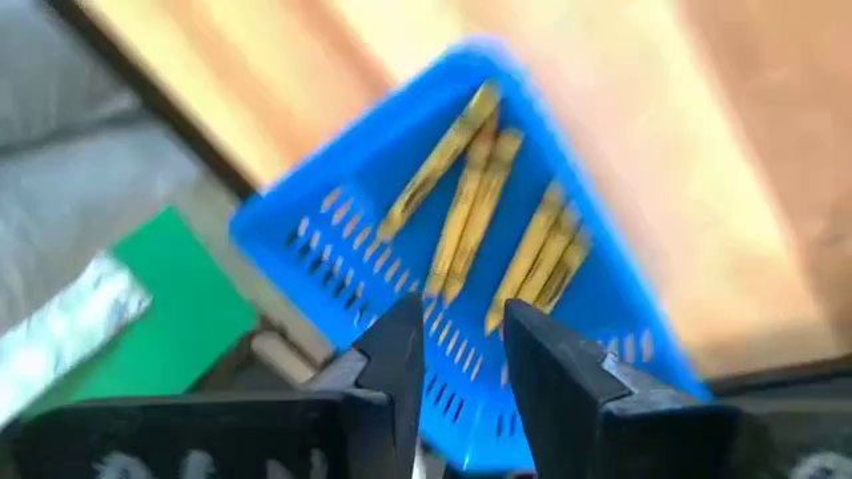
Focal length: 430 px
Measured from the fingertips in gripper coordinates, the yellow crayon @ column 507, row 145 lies 1.6 cm right, 3.3 cm up and 6.3 cm forward.
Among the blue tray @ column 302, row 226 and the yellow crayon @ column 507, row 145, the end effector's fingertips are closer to the yellow crayon.
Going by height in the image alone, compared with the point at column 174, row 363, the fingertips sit higher.
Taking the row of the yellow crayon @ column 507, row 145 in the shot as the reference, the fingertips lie below it.
